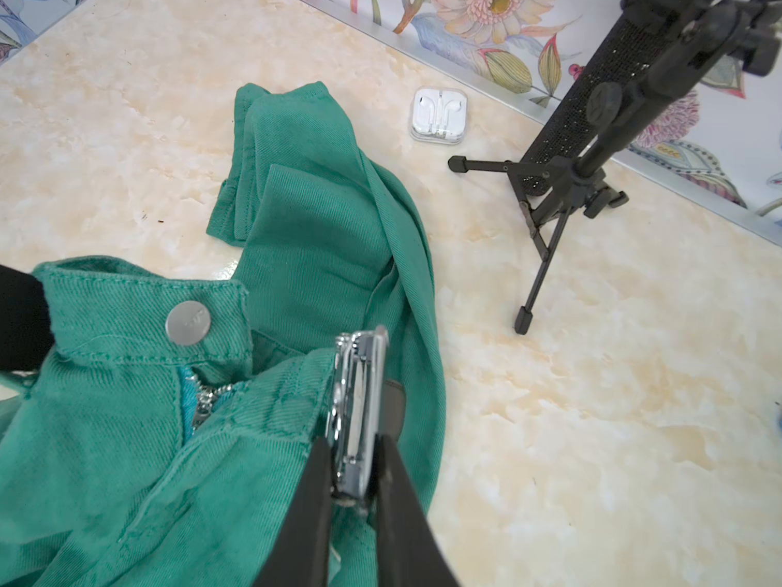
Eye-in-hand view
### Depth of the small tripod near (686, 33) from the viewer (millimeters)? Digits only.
168

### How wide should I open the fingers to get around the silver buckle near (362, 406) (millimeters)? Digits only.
14

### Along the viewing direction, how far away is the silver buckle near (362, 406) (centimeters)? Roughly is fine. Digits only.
9

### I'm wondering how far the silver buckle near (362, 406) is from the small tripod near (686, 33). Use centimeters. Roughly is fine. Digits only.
23

